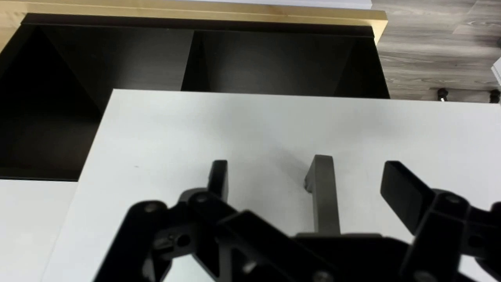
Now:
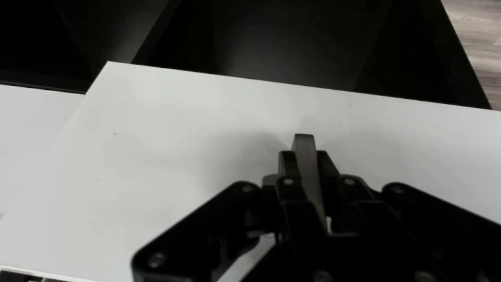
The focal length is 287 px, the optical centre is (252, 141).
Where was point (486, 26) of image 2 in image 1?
[444, 18]
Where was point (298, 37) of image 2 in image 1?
[278, 81]
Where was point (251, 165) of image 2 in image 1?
hidden
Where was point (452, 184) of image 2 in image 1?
hidden
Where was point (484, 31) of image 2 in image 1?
[443, 23]
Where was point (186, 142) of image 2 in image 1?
hidden
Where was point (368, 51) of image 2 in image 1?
[335, 87]
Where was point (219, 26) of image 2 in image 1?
[213, 78]
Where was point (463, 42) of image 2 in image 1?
[425, 33]
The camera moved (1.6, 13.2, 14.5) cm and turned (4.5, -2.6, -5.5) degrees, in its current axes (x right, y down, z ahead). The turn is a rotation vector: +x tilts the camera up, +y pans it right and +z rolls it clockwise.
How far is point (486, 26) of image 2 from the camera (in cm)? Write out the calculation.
Match in image 1: (444, 18)
Lens distortion: small
With the camera's turn undone = (444, 18) rotated by (-4.5, 2.6, 5.5) degrees = (468, 60)
Shift in y = 60 - 26 = 34 px
Pixels from centre = 60 - 141 = -81 px
Depth = (focal length × move down - pixels from centre × move ahead) / shift = (287 × 13.2 - (-81) × 14.5) / 34 = (3788.4 - (-1174.5)) / 34 = 4962.9 / 34 = 146.0 cm
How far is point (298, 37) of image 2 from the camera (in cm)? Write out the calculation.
Match in image 1: (278, 81)
Lens distortion: small
With the camera's turn undone = (278, 81) rotated by (-4.5, 2.6, 5.5) degrees = (295, 107)
Shift in y = 107 - 37 = 70 px
Pixels from centre = 107 - 141 = -34 px
Depth = (focal length × move down - pixels from centre × move ahead) / shift = (287 × 13.2 - (-34) × 14.5) / 70 = (3788.4 - (-493)) / 70 = 4281.4 / 70 = 61.2 cm
